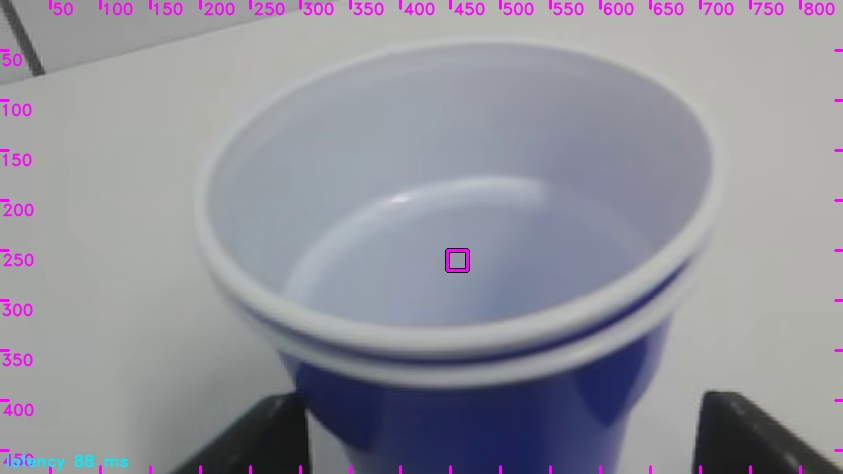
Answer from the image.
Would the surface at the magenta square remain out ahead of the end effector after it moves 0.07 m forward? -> No.
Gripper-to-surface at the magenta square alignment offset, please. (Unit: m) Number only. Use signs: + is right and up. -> (-0.008, 0.020)
